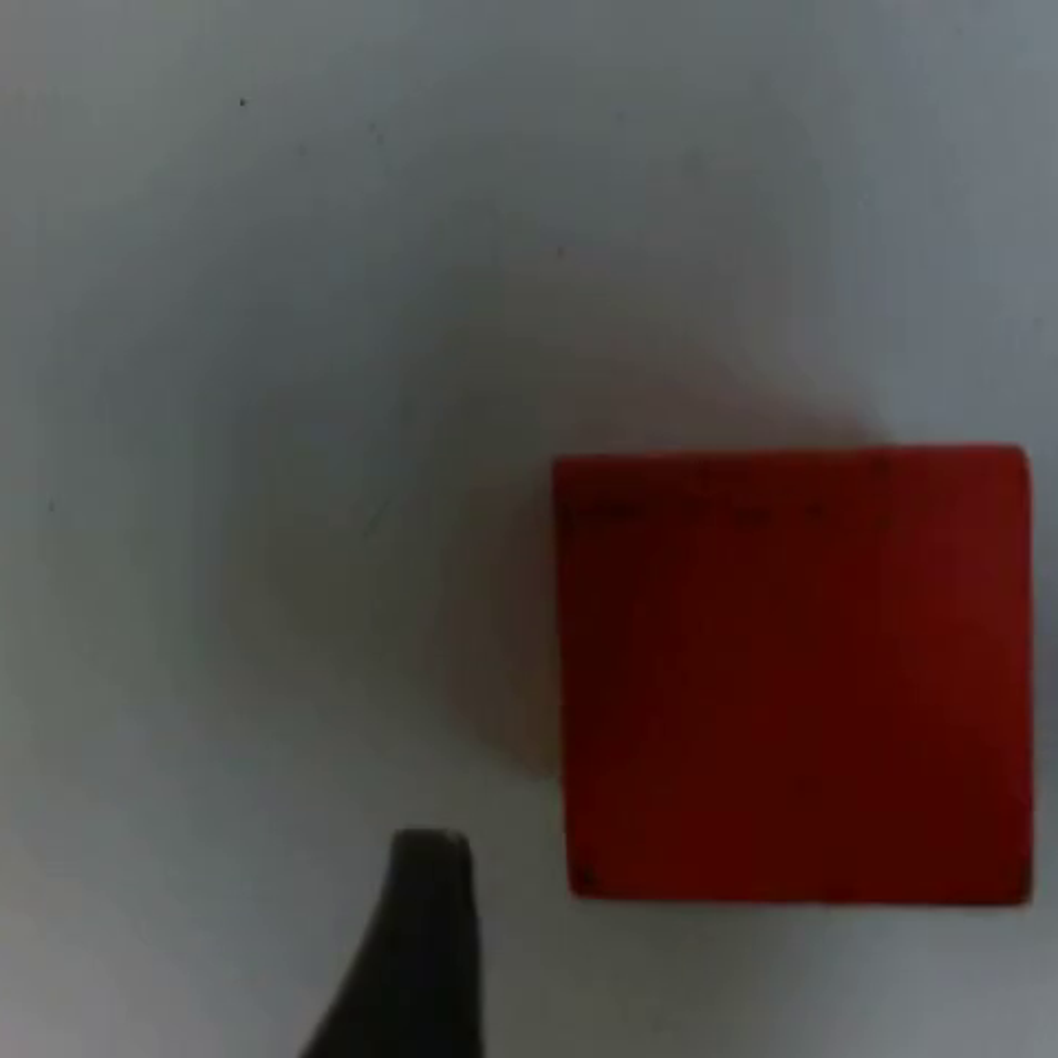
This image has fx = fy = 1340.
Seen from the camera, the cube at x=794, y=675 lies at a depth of 14.6cm.
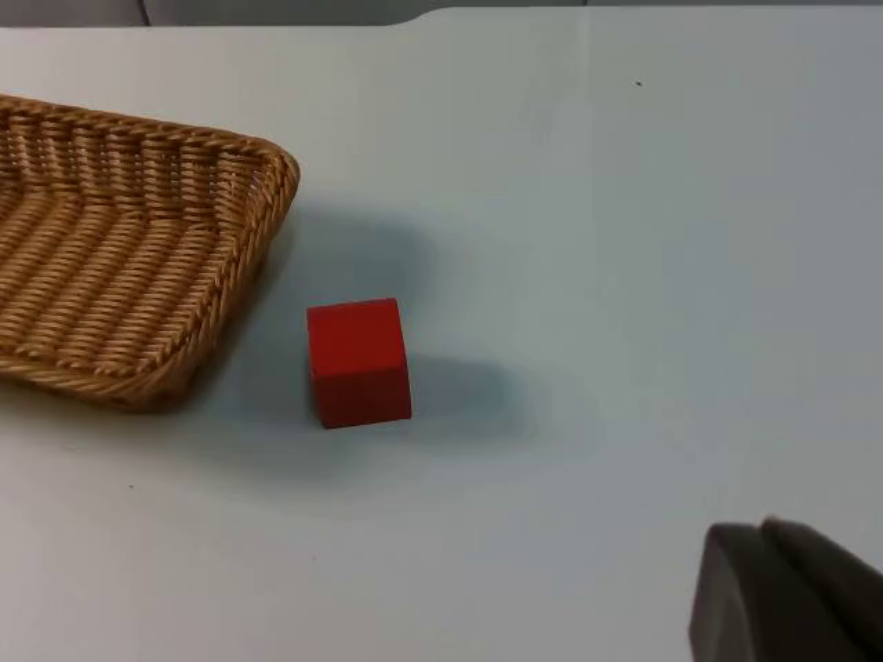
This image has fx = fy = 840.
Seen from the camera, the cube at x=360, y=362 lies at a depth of 42.6cm.
